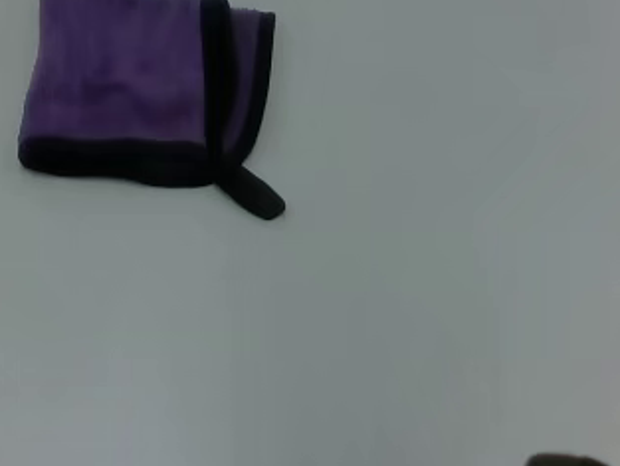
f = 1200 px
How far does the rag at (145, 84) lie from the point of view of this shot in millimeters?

~576 mm

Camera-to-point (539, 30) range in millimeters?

~634 mm

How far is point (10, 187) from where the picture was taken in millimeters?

~555 mm

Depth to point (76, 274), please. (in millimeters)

~534 mm

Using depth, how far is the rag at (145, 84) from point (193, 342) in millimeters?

~134 mm

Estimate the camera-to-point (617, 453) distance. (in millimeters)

~516 mm

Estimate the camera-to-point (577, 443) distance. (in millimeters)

~516 mm

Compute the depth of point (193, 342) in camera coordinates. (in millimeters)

~523 mm

